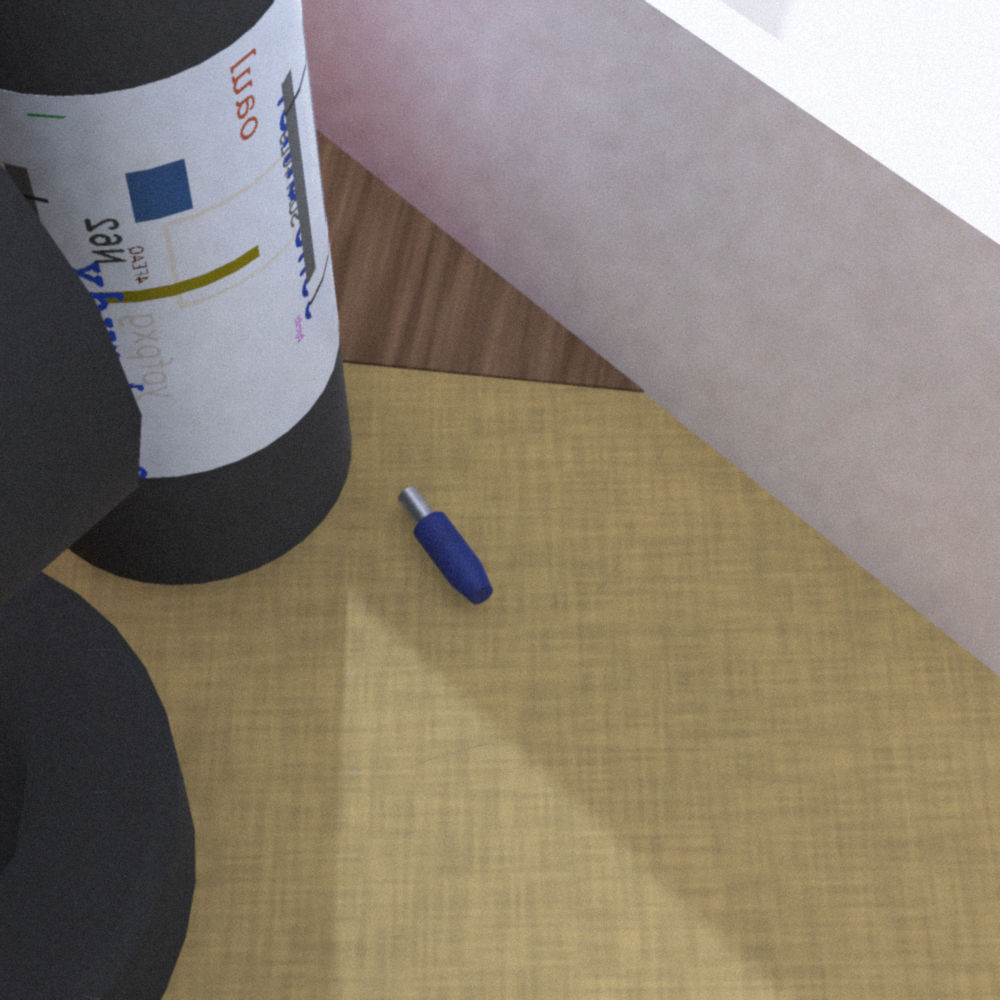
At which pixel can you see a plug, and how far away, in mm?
[446, 547], 533 mm

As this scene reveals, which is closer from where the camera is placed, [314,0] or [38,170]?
[38,170]

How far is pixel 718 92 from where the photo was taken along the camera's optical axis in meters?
0.475

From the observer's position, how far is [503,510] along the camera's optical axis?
550 millimetres

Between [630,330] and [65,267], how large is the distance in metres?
0.218

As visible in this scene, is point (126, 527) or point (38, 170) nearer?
point (38, 170)

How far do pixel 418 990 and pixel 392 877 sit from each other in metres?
0.026

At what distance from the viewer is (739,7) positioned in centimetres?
64.9

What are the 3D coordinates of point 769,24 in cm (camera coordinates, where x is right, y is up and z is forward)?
(7.3, 12.9, 64.4)

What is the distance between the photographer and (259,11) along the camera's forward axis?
42.8 cm

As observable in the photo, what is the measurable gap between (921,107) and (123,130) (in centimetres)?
26.9

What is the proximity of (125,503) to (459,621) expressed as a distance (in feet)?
0.259

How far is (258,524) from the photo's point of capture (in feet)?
1.734

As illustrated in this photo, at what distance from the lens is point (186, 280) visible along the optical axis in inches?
18.14

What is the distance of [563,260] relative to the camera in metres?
0.564

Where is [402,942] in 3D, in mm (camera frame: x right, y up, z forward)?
(-20, -90, 484)

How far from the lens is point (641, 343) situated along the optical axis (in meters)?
0.558

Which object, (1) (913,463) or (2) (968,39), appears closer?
(1) (913,463)
